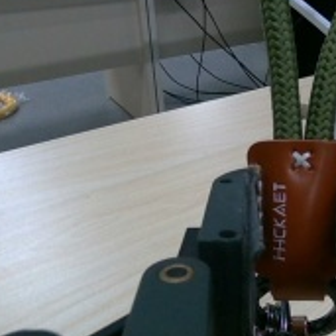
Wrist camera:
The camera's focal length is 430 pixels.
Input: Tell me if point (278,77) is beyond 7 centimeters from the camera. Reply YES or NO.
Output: YES
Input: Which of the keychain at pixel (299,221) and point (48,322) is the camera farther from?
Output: point (48,322)
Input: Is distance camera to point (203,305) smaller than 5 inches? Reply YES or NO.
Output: YES
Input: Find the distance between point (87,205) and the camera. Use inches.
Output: 14.4 inches
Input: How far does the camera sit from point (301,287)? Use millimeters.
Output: 92 millimeters
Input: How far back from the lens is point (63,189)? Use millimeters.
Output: 390 millimeters
